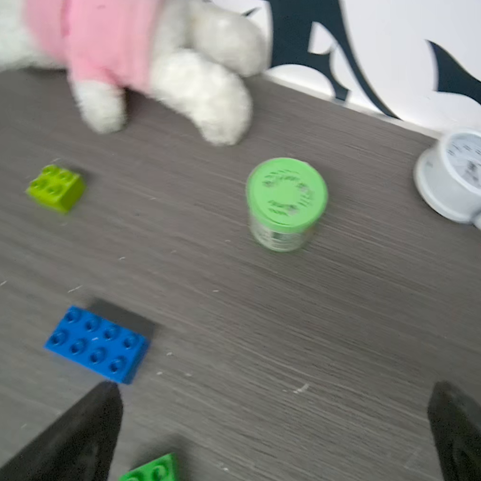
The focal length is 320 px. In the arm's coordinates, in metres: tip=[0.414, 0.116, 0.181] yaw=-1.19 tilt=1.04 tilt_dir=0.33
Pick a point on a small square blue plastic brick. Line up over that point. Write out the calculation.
Small square blue plastic brick: pixel (89, 340)
Where the gripper would land: (267, 420)
Gap right in the picture ≈ -0.132 m
Gap up in the picture ≈ 0.044 m
Picture right, in the arm's axes = (cos(yaw), sin(yaw)) = (cos(-1.19), sin(-1.19)) = (0.372, -0.928)
Picture up, in the arm's axes = (-sin(yaw), cos(yaw)) = (0.928, 0.372)
Move = gap right * picture right + gap up * picture up = -0.132 * (0.372, -0.928) + 0.044 * (0.928, 0.372) = (-0.008, 0.139) m
Goal = tip + move = (0.414, 0.116) + (-0.008, 0.139) = (0.406, 0.255) m
Length of the move = sqrt((-0.008)^2 + 0.139^2) = 0.139 m
Already lined up (within 0.02 m)? 0.139 >= 0.02, so no
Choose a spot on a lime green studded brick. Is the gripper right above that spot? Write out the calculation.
Lime green studded brick: pixel (58, 188)
Where the gripper would land: (267, 420)
Gap right in the picture ≈ -0.197 m
Gap up in the picture ≈ 0.166 m
Picture right, in the arm's axes = (cos(yaw), sin(yaw)) = (cos(-1.19), sin(-1.19)) = (0.372, -0.928)
Picture up, in the arm's axes = (-sin(yaw), cos(yaw)) = (0.928, 0.372)
Move = gap right * picture right + gap up * picture up = -0.197 * (0.372, -0.928) + 0.166 * (0.928, 0.372) = (0.081, 0.245) m
Goal = tip + move = (0.414, 0.116) + (0.081, 0.245) = (0.495, 0.361) m
Length of the move = sqrt(0.081^2 + 0.245^2) = 0.258 m
Lined up (within 0.02 m)? 0.258 >= 0.02, so no
